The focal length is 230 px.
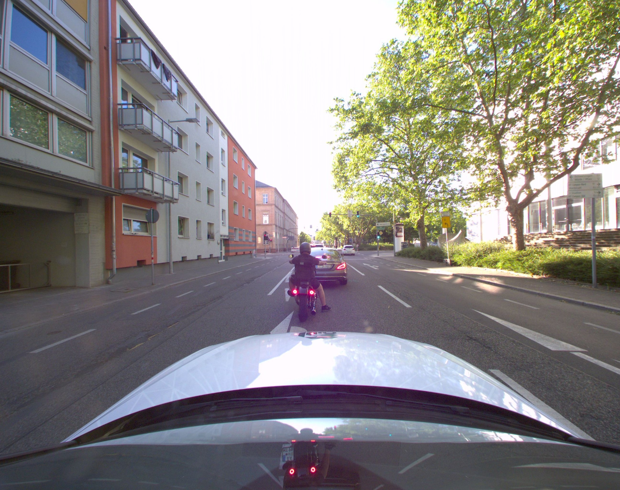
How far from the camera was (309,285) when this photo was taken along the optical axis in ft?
16.0

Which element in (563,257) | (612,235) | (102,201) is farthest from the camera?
(612,235)

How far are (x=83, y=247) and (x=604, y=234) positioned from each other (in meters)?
26.5

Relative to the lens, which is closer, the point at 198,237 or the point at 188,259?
the point at 188,259

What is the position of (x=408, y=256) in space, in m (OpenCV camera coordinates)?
(9.24, 1.29, 22.80)

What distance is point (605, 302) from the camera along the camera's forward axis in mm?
5704

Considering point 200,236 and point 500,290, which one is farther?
point 200,236

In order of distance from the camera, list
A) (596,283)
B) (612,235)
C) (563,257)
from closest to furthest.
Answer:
1. (596,283)
2. (563,257)
3. (612,235)

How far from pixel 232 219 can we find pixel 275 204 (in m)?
26.7

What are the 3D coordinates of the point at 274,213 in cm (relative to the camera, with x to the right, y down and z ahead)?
(-842, -632, 4864)

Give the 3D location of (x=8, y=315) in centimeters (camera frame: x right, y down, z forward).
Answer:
(-731, 171, 554)

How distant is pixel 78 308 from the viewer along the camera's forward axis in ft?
20.8

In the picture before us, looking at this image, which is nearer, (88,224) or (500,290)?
(500,290)

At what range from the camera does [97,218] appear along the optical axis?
9.16 meters

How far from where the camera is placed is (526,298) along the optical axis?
6573 mm

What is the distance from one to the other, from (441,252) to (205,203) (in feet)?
58.3

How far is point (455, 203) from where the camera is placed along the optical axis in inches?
902

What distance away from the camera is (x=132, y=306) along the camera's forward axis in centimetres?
648

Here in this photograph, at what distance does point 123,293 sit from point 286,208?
58.2 m

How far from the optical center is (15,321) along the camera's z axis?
5.20 meters

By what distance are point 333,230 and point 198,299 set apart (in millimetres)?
69397

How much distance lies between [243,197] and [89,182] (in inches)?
757

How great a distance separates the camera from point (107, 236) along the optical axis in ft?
31.2
